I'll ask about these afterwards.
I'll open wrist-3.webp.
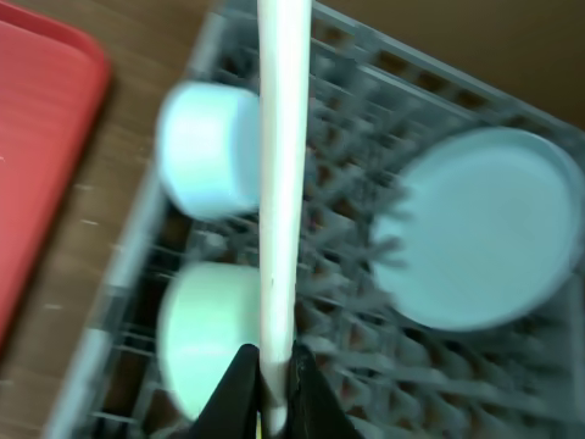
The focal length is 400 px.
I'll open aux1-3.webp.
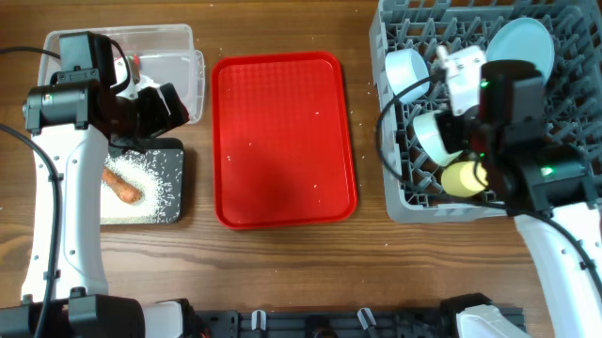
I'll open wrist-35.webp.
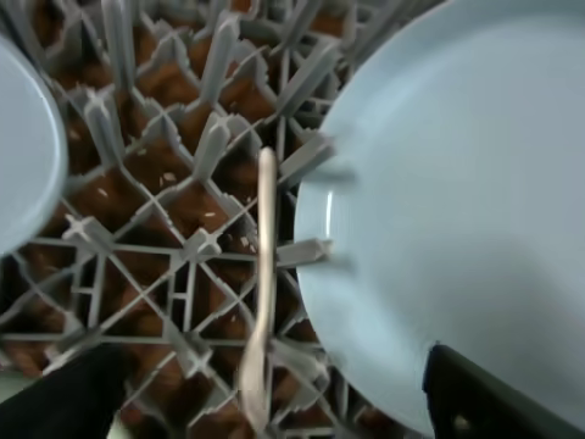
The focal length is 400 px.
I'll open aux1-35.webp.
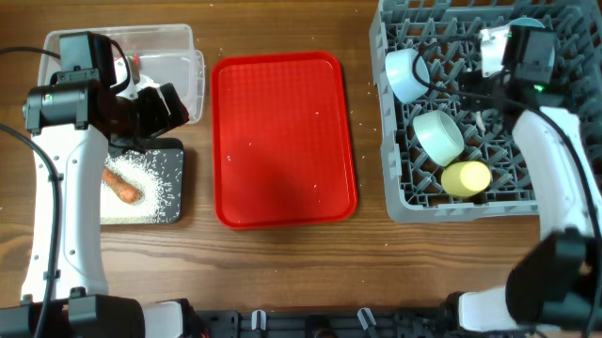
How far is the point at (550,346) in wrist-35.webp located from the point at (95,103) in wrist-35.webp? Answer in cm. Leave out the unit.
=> 20.0
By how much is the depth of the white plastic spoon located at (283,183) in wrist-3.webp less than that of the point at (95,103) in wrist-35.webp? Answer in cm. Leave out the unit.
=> 8.7
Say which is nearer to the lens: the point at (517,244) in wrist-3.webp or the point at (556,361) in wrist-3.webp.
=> point at (517,244) in wrist-3.webp
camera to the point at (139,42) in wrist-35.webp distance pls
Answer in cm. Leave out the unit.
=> 24.7
